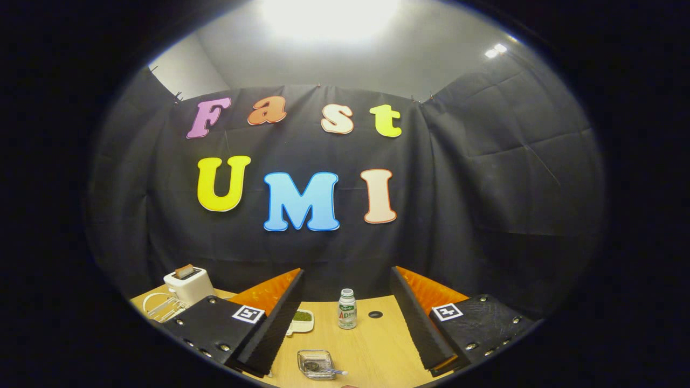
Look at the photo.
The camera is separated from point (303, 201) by 75.2 cm.
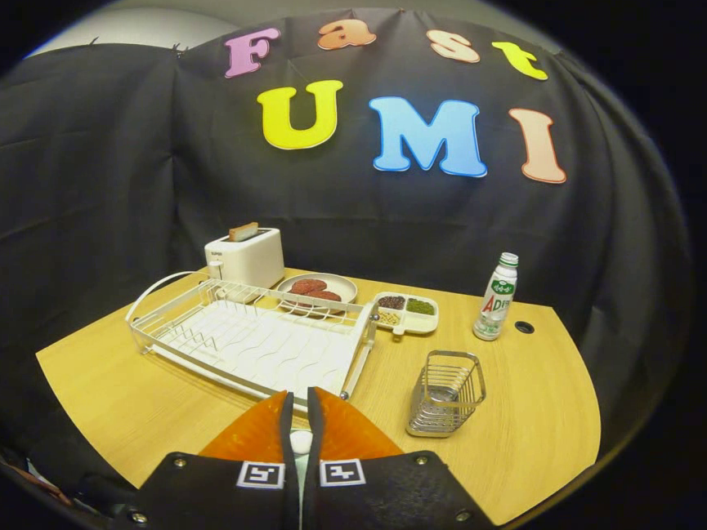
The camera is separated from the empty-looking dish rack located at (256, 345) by 42.1 cm.
